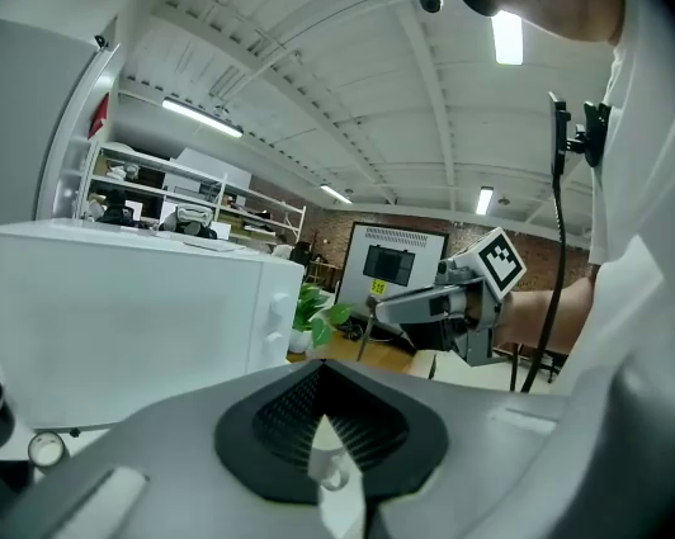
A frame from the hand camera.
**How much more distant than the point at <339, 127> is the point at <338, 247>? (Unit: cm) Digits only.**
261

**The point at <344, 162> or the point at <368, 112>, which one's closer?**
point at <368, 112>

**From the camera, how far is the point at <428, 175>? (Unit: cm) Digits only.**
334

**Find the distance between the point at <225, 119> and the camera. (Unit: cm) Digits only.**
242

**Give the depth of the point at <279, 353> relative to the camera. (Unit: cm) Digits only.**
35

